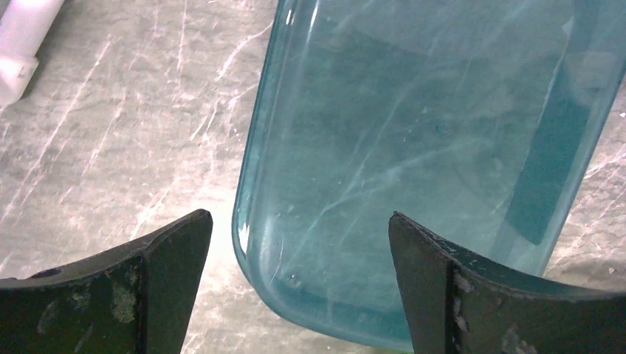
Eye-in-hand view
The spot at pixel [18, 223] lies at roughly 0.289 m from the camera.
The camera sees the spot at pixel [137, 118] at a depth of 0.273 m.
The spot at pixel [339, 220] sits 0.289 m from the camera.
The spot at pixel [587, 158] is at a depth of 0.281 m.
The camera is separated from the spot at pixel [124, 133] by 0.275 m.
